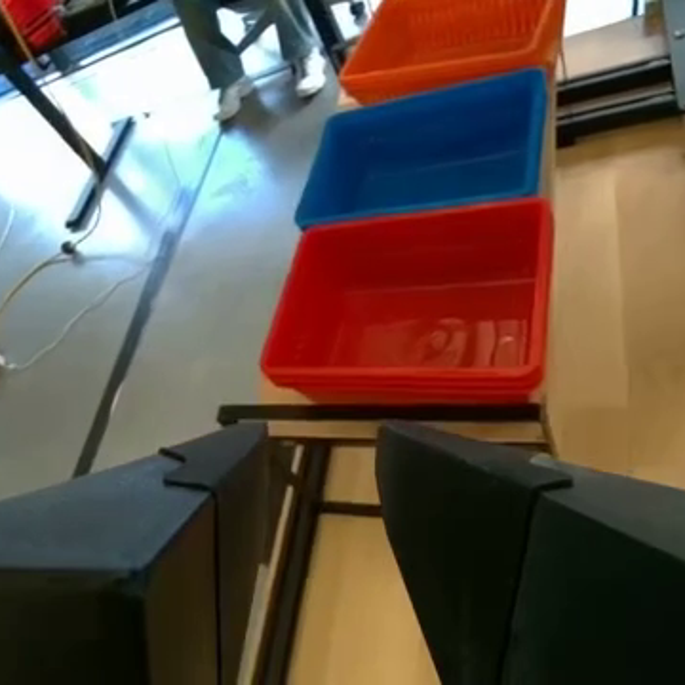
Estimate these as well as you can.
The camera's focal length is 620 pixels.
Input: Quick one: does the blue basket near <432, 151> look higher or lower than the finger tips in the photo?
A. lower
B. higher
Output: B
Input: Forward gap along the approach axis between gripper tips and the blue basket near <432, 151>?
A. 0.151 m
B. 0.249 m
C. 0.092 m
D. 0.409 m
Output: D
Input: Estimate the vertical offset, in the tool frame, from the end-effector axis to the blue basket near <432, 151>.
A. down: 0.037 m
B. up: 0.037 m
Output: B
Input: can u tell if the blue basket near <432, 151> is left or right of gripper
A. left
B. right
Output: B
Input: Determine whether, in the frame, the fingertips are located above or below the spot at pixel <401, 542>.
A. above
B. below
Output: A
